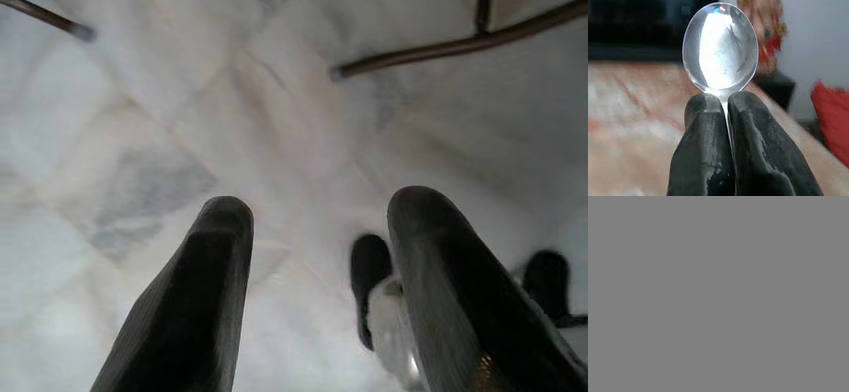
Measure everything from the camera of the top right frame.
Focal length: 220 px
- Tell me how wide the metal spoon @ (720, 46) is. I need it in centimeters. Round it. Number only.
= 4
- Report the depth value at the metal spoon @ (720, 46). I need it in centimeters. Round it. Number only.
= 12
